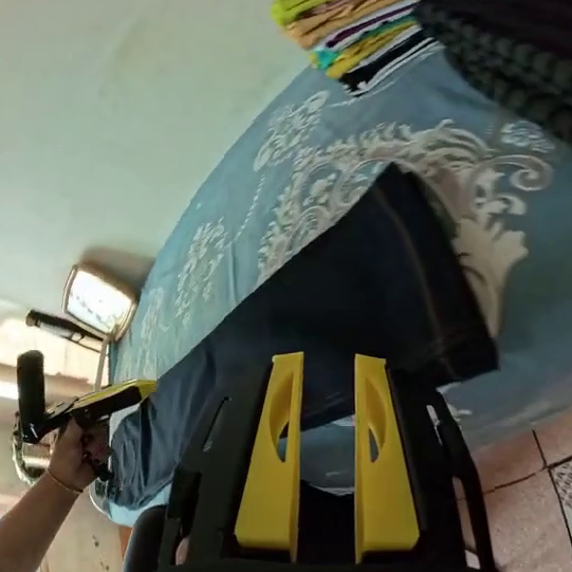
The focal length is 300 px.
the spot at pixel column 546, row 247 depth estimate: 0.228 meters.
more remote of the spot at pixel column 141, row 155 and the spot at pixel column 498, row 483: The spot at pixel column 141, row 155.
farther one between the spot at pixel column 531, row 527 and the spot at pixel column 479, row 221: The spot at pixel column 531, row 527.
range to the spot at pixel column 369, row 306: 0.368 meters.
